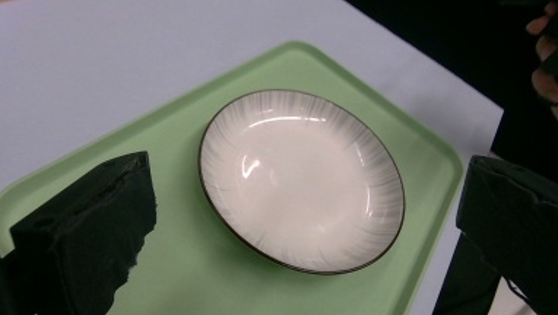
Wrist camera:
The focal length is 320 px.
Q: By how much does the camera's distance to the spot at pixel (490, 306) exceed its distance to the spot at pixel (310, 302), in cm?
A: 5.1
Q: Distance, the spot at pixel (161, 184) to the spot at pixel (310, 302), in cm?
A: 14.8
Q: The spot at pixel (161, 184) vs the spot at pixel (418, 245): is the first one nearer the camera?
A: Yes
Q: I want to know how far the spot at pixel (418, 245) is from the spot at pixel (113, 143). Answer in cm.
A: 28.5
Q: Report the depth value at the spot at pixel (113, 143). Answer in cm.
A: 25.8
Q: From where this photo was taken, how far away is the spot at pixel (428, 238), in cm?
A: 30.1
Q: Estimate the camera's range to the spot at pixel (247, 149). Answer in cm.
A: 29.0
